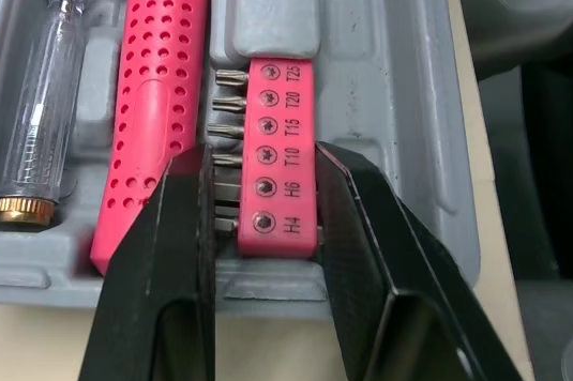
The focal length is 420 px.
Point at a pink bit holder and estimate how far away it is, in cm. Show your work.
Position in the image: (277, 159)
Edge pixels: (276, 256), (284, 59)
Apparent size = √((284 − 276)² + (256 − 59)²) = 197 px
Real size ≈ 4.7 cm
Distance = focal length × real size / apparent size = 420 × 4.7 / 197 = 10.0 cm
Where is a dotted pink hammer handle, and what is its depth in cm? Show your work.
Position in the image: (152, 93)
Edge pixels: (118, 84), (200, 96)
Apparent size = √((200 − 118)² + (96 − 84)²) = 83 px
Real size ≈ 2.0 cm
Distance = focal length × real size / apparent size = 420 × 2.0 / 83 = 10.1 cm
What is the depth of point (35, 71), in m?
0.105
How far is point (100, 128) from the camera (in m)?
0.107
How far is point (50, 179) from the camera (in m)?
0.100
